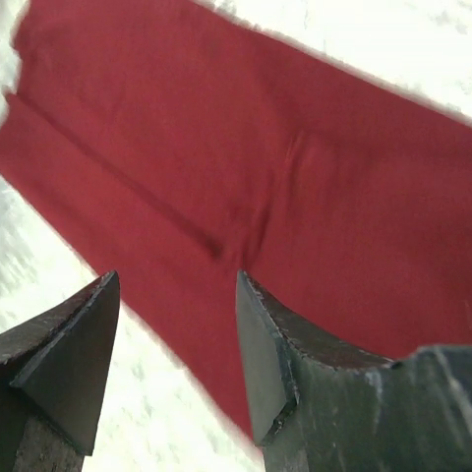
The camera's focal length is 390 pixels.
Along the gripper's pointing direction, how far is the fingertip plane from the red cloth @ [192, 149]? Roughly 6.1 in ahead of the tips.
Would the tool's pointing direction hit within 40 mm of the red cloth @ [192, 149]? no
